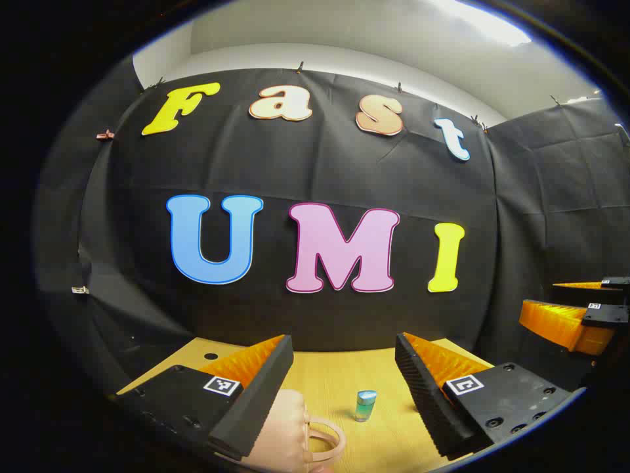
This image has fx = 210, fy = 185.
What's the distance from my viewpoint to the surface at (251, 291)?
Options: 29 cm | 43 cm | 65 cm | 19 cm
65 cm

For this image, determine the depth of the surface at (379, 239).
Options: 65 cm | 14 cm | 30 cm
65 cm

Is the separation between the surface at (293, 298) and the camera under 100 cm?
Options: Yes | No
Yes

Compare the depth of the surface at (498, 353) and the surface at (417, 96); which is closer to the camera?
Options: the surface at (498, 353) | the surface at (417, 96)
the surface at (498, 353)

